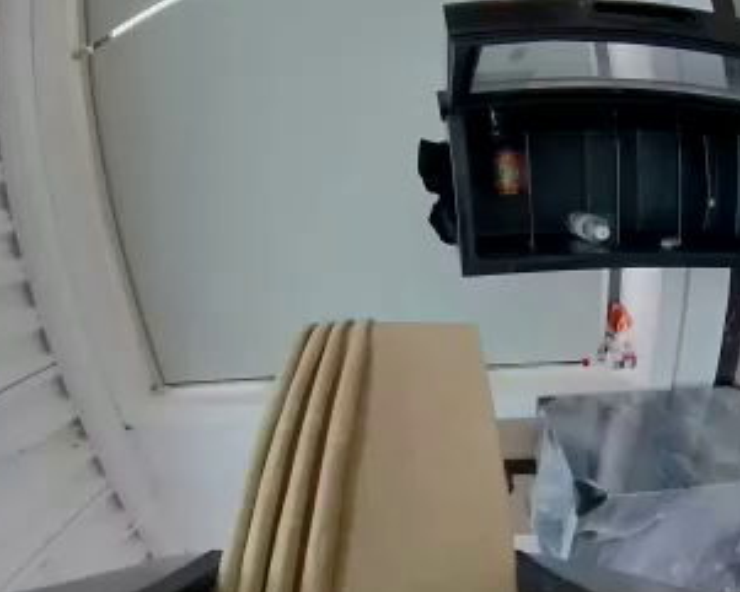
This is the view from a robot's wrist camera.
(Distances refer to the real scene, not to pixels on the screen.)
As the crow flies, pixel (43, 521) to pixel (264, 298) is 4.8 ft.
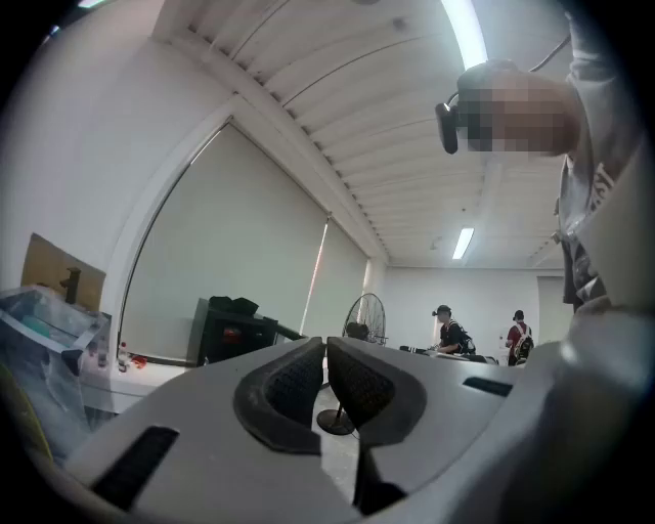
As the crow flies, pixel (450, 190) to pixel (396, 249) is 6.3 ft.
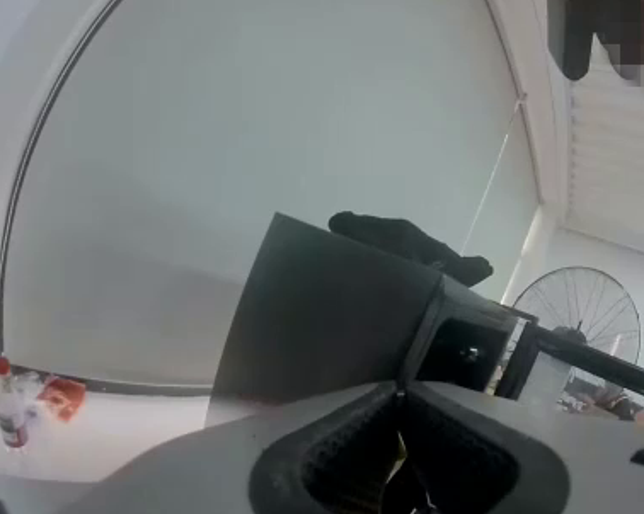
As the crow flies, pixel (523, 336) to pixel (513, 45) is 5.4 ft.
